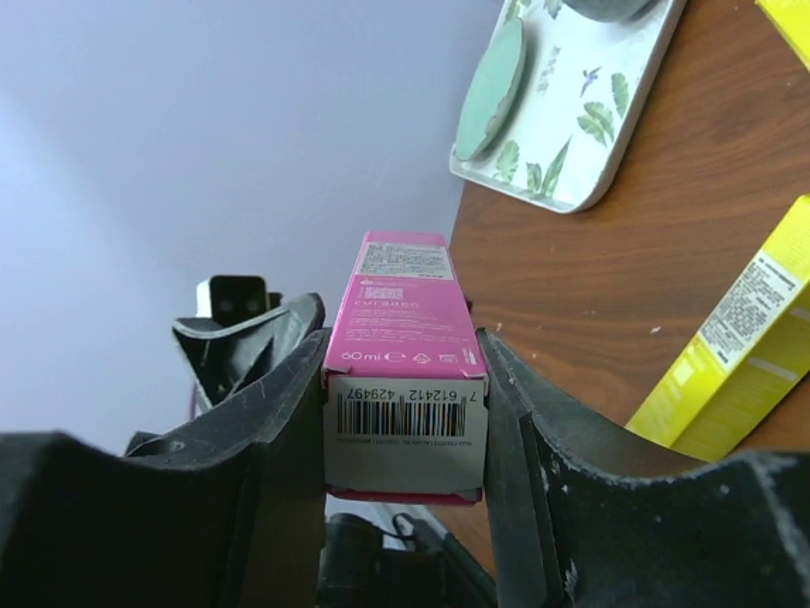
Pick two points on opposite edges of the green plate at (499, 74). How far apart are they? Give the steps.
Physical size ≈ 19.3 cm
Opposite edges: (467, 161), (518, 18)
Size in pixels = √((518 − 467)² + (161 − 18)²) = 152 px
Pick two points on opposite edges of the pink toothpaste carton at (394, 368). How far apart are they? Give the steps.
Physical size ≈ 3.4 cm
Opposite edges: (324, 368), (485, 368)
Size in pixels = 485 − 324 = 161 px
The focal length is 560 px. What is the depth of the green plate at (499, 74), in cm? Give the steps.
Depth = focal length × physical size / size in pixels = 560 × 19.3 / 152 = 71.1 cm
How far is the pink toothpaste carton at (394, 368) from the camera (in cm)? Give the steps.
Depth = focal length × physical size / size in pixels = 560 × 3.4 / 161 = 11.8 cm
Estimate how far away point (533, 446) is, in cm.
7.8
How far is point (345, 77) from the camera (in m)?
0.822
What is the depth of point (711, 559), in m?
0.036
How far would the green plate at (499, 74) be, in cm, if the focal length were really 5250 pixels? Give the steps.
Depth = focal length × physical size / size in pixels = 5250 × 19.3 / 152 = 666.6 cm
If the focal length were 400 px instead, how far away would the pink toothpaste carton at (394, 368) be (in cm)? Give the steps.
Depth = focal length × physical size / size in pixels = 400 × 3.4 / 161 = 8.4 cm
